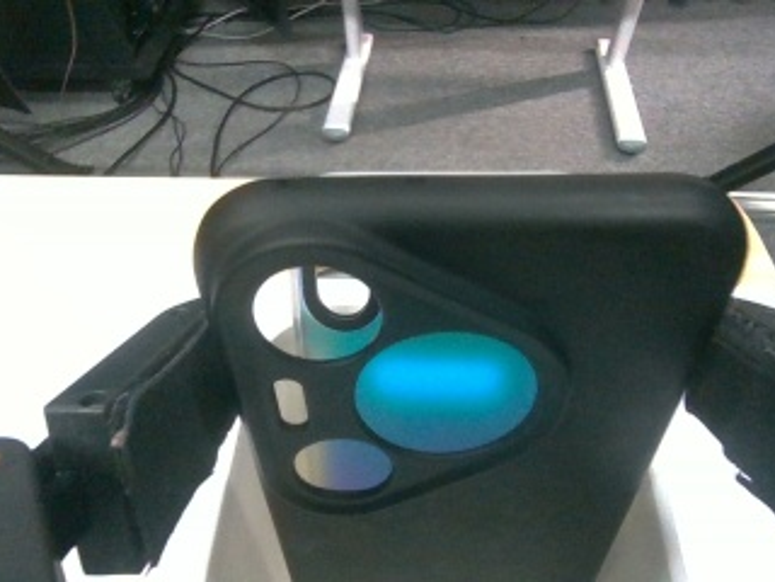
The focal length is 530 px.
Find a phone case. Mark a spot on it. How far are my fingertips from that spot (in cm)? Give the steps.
Where the fingertips would meet: at (452, 320), depth: about 11.2 cm
Phone case: at (468, 401), depth: about 8.4 cm
Forward = object depth - fingertip depth = 8.4 - 11.2 = -2.8 cm
Right of the fingertips: about 0.0 cm
Down from the fingertips: about 1.1 cm
Distance = sqrt(forward^2 + right^2 + down^2) = sqrt((-2.8)^2 + 0.0^2 + 1.1^2) = 3.0 cm
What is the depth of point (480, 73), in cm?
153.9
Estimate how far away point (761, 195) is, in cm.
122.2
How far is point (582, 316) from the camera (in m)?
0.075
